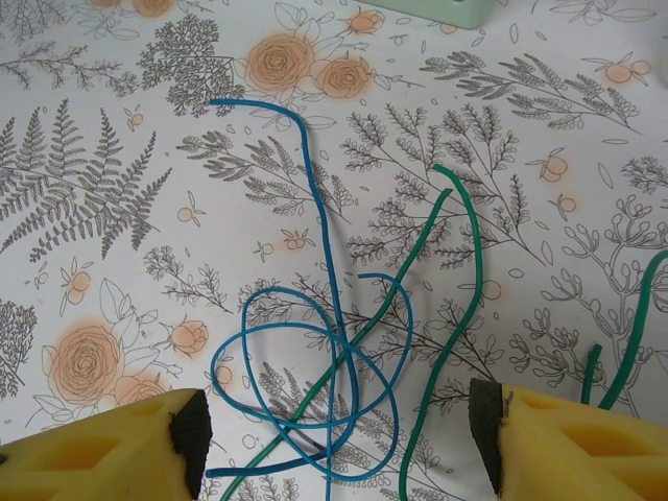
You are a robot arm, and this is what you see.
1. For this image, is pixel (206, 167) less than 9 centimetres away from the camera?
No.
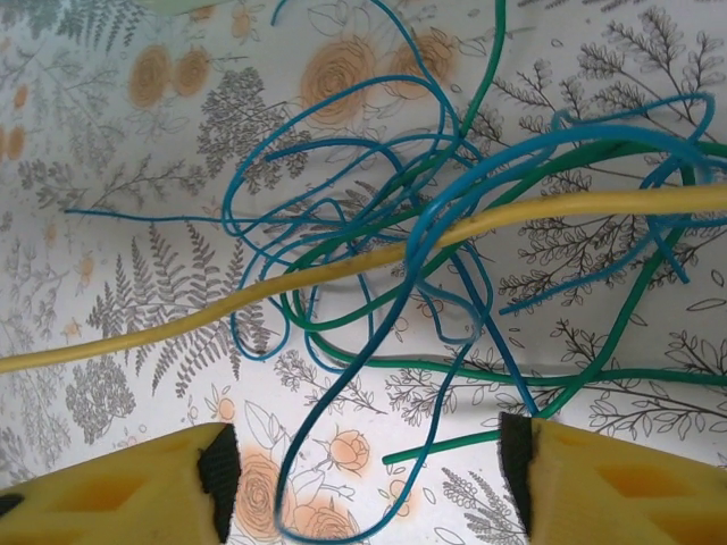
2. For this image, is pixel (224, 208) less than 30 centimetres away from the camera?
Yes.
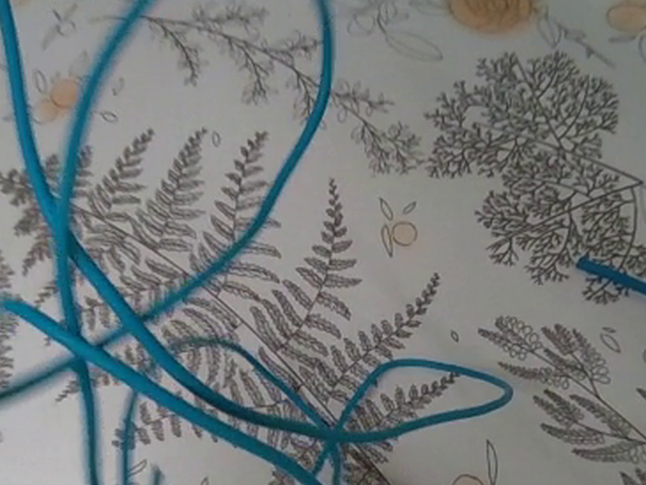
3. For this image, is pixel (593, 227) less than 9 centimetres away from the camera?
No.
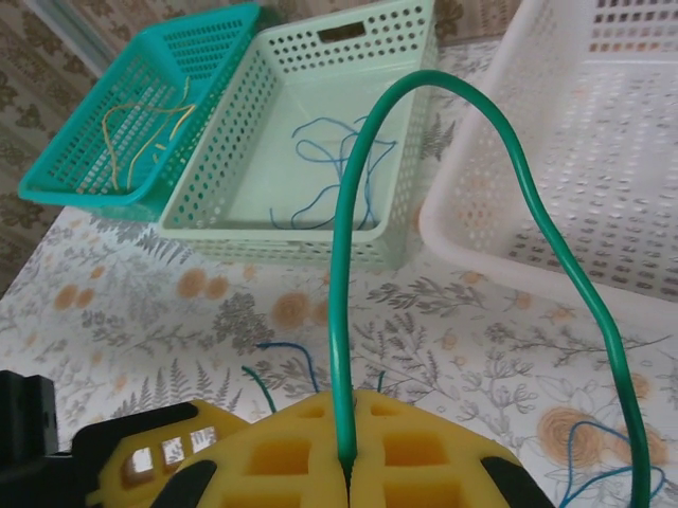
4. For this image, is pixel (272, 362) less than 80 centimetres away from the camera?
Yes.
